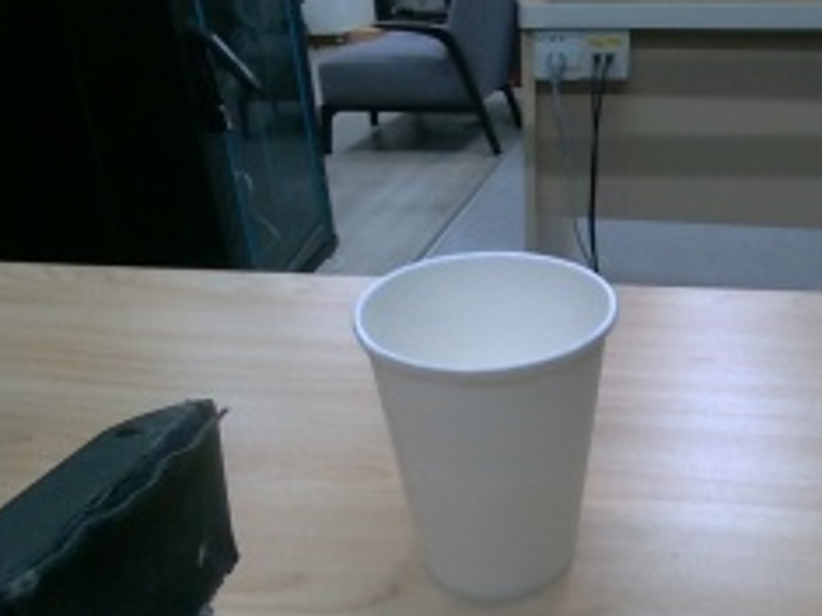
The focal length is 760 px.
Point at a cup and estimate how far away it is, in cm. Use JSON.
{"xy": [487, 425], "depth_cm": 19.5}
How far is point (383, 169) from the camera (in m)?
3.09
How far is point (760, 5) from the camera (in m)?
1.26
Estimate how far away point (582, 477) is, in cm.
23.3
